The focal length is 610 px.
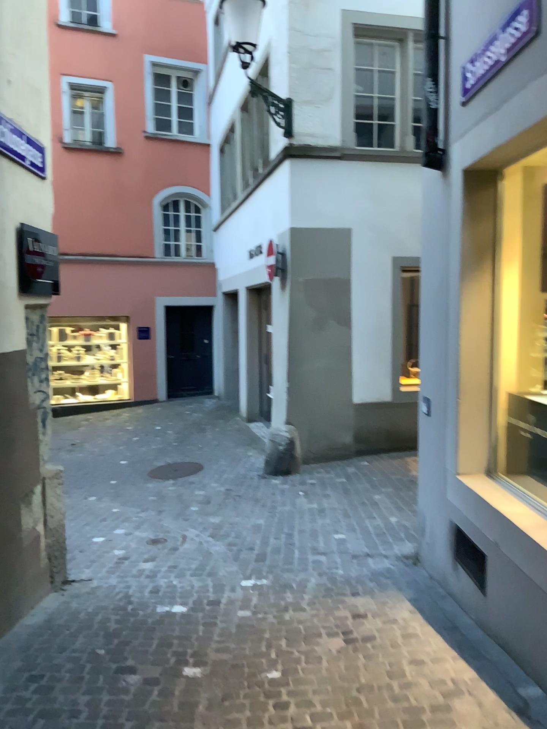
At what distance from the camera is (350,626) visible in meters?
3.19

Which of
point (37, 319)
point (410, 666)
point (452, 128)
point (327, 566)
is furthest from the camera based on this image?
point (327, 566)

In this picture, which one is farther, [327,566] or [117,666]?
[327,566]

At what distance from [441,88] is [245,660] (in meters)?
3.30

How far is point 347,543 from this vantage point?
4.63m

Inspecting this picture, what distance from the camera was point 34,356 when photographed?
384 centimetres

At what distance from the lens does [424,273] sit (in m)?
3.94

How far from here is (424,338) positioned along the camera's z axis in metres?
3.97

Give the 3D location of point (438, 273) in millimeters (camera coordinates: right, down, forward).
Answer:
(1011, -505, 3705)

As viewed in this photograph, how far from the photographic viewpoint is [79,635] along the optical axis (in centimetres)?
312

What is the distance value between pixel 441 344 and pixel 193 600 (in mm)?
2136

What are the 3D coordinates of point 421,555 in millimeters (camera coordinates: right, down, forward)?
(1004, 1337, 4102)

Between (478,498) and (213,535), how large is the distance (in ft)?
8.26

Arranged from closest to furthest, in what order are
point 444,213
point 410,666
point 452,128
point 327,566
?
point 410,666 < point 452,128 < point 444,213 < point 327,566

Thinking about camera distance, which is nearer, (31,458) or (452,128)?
(452,128)

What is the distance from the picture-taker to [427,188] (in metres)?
3.83

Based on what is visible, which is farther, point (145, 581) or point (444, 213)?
point (145, 581)

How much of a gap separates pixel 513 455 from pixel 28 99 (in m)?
3.41

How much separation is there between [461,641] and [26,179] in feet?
11.2

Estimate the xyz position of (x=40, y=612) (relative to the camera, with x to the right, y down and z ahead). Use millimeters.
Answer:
(-1307, 1439, 3430)

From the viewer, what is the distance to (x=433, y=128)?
3.64 meters

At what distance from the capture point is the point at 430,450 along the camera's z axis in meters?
3.94

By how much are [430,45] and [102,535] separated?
425 cm
